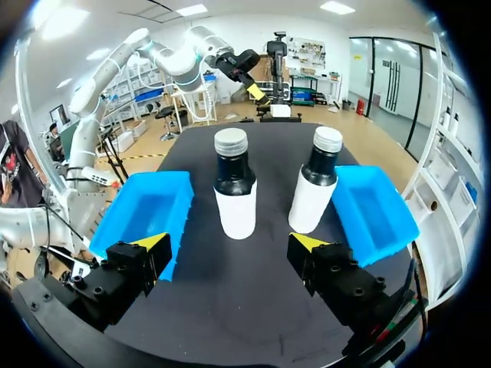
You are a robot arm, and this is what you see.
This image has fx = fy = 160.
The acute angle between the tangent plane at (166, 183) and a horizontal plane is 83°.
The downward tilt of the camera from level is 43°.
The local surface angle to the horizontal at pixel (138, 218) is 3°.
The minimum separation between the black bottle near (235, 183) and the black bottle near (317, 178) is 6.6 cm.
